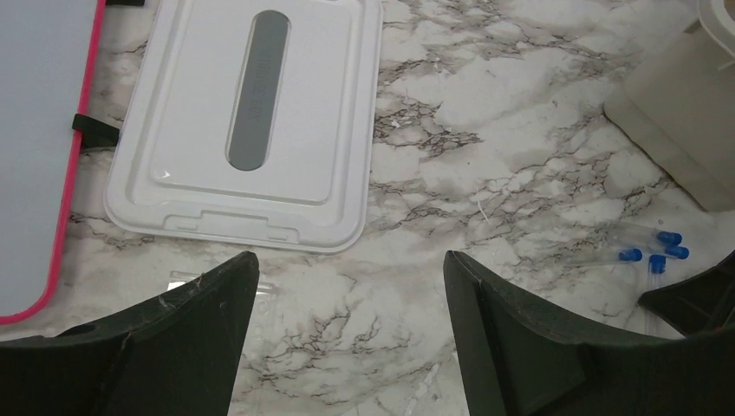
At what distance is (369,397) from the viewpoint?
30.2 centimetres

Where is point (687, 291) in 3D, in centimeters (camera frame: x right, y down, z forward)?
(27.0, 6.7, 31.6)

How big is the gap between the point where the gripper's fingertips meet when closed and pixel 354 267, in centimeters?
18.2

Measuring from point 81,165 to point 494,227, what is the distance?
37.1 centimetres

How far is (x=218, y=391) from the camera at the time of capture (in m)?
0.107

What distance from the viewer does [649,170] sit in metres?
0.404

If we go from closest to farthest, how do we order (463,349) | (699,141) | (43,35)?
(463,349), (43,35), (699,141)

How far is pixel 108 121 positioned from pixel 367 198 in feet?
0.787

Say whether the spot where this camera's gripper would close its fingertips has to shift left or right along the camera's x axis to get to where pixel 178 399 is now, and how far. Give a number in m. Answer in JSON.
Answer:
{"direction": "left", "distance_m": 0.036}

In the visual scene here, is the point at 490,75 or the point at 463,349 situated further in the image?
the point at 490,75

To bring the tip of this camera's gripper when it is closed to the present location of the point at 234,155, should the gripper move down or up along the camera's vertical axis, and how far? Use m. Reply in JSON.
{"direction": "up", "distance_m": 0.068}

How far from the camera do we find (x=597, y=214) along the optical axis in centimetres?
38.0

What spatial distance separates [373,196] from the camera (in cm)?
34.9

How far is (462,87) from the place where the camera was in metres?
0.396

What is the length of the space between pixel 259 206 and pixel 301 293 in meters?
0.081

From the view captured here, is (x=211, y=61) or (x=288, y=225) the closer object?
(x=288, y=225)

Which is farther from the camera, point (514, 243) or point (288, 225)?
point (514, 243)

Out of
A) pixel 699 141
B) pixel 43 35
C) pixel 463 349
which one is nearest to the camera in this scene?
pixel 463 349

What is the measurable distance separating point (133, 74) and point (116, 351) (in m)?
0.365

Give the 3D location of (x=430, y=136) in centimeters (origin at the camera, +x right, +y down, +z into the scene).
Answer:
(5.9, -7.6, 37.4)

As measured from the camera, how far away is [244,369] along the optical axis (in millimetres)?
293

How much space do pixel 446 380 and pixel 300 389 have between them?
121 millimetres

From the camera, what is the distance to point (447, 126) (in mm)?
381

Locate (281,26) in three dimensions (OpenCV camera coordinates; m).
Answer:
(-0.088, -0.183, 0.366)

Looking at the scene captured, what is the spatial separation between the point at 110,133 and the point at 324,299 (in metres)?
0.224

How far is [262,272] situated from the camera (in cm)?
31.5

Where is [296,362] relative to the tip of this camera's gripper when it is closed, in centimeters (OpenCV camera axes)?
(-5.2, 10.2, 15.1)
